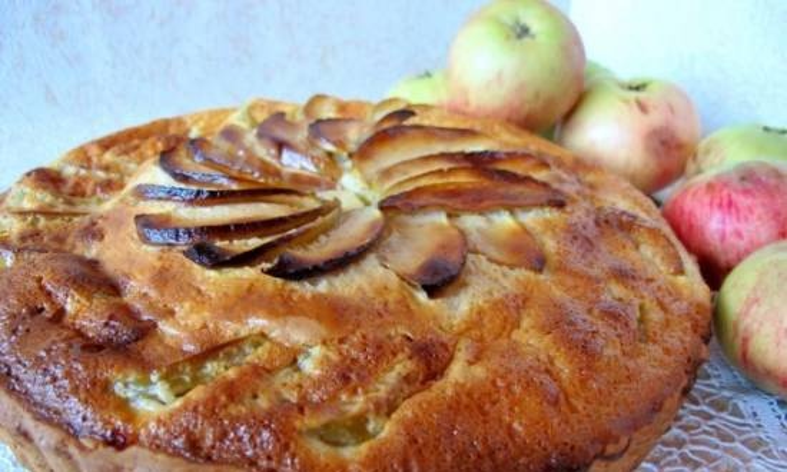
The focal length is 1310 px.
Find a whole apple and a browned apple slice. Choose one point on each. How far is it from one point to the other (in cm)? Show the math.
Whole apple: pixel (634, 130), depth ≈ 54.6 cm
Browned apple slice: pixel (221, 225), depth ≈ 41.3 cm
Gap across the image ≈ 16.0 cm
Depth gap = 54.6 - 41.3 = 13.3 cm
Distance = √(gap across the image² + depth gap²) = √(16.0² + 13.3²) = 20.8 cm
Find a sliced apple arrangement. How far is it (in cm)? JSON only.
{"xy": [309, 213], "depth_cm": 42.3}
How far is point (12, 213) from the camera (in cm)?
45.2
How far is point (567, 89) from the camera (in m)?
0.54
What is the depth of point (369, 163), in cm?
47.2
